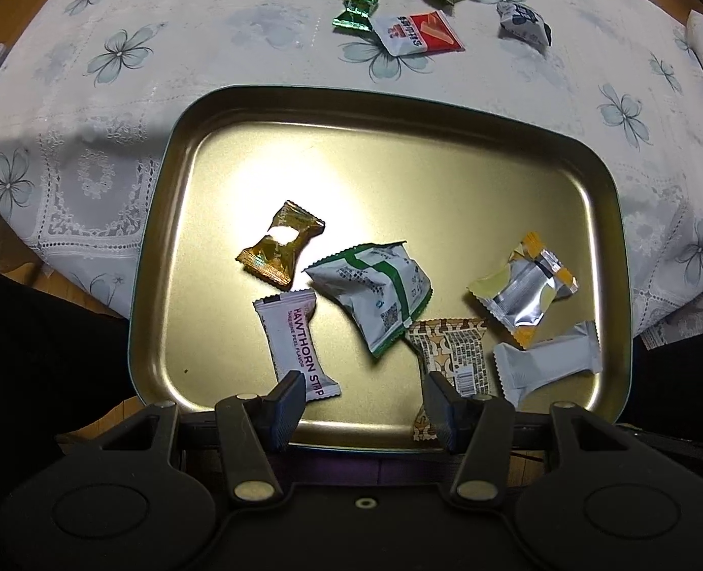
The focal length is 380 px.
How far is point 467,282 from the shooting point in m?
0.23

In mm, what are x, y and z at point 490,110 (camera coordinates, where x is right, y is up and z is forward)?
(110, 141, 267)

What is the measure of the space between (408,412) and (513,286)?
10.1 cm

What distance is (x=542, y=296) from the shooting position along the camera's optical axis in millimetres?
215

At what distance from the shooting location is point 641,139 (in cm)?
28.1

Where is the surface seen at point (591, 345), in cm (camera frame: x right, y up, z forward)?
(15.5, -3.9, 20.9)

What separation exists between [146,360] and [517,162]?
287mm

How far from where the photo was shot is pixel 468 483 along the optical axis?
0.200ft

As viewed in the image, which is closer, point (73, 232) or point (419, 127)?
point (419, 127)

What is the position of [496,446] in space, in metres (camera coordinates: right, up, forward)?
(0.032, -0.036, 0.074)

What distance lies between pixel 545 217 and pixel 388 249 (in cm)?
12.6

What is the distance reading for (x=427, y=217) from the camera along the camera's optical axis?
0.789 feet

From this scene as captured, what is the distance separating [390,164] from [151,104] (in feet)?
0.65

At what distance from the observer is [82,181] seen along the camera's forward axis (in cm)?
27.5

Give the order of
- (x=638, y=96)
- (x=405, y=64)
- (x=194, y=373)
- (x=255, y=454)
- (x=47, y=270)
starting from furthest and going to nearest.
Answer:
(x=47, y=270) > (x=638, y=96) > (x=405, y=64) > (x=194, y=373) > (x=255, y=454)

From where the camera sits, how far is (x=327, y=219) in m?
0.24

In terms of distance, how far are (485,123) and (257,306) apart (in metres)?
0.19

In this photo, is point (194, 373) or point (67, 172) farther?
point (67, 172)

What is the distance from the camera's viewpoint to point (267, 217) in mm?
233

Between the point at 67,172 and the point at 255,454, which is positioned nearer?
the point at 255,454

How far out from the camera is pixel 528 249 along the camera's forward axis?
238 mm

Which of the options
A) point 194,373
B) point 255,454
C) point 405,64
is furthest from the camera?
point 405,64

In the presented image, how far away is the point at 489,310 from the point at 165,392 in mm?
202
